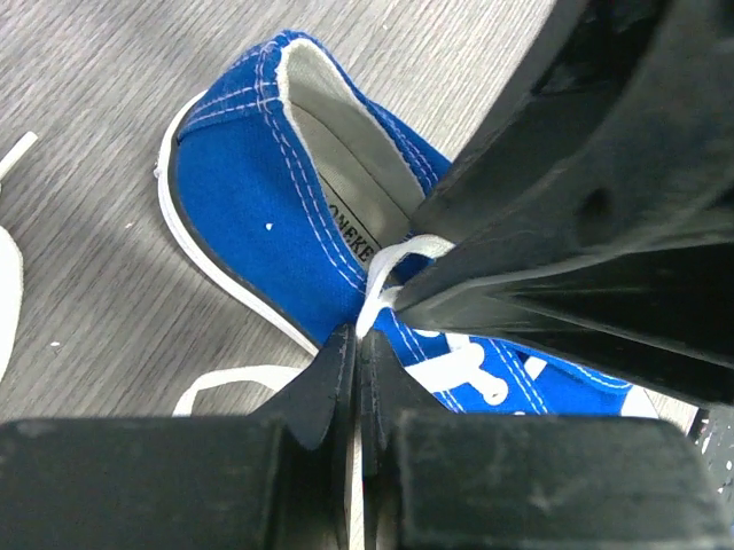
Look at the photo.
The spot at (249, 157) or the spot at (622, 148): which one is nearer the camera?
1. the spot at (622, 148) 2. the spot at (249, 157)
Answer:
1
Checking: how far is the spot at (604, 268) from my camera right now?
1. 16 cm 2. 9 cm
Answer:
2
In this image, is the spot at (693, 101) over 3.6 cm away from the camera?
1. Yes 2. No
Answer:
1
Which is at a greater distance from the camera, the spot at (158, 358) or the spot at (462, 306)?
1. the spot at (158, 358) 2. the spot at (462, 306)
Answer:
1
